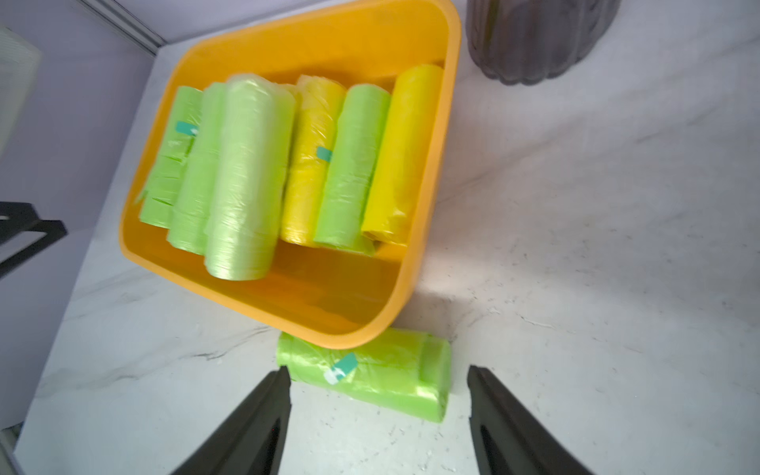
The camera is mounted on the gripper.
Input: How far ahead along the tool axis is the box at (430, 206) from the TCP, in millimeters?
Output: 88 mm
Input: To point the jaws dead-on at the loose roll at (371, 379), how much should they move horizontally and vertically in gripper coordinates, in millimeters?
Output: left 4 mm, down 67 mm
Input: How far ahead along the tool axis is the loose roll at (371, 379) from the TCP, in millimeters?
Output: 52 mm
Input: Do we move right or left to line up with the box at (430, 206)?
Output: right
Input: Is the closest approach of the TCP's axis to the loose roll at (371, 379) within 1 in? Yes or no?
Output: no
